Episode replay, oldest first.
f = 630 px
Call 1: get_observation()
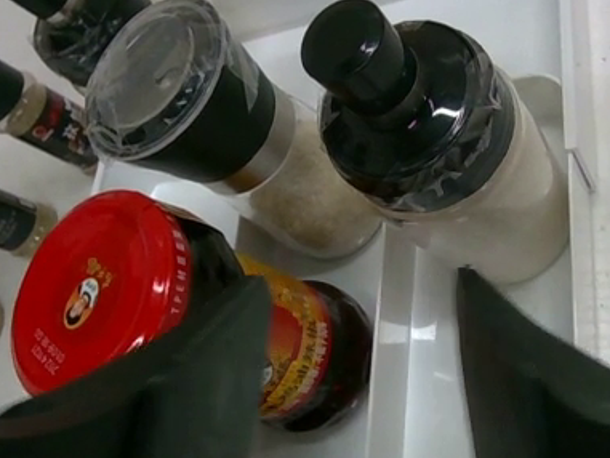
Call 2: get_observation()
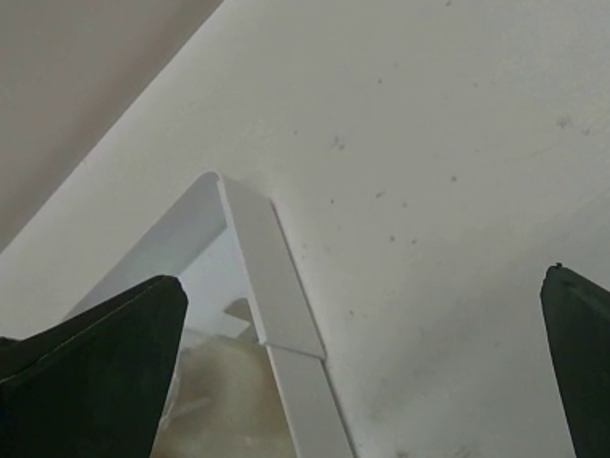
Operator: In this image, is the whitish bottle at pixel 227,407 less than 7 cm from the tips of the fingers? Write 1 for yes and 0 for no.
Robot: 0
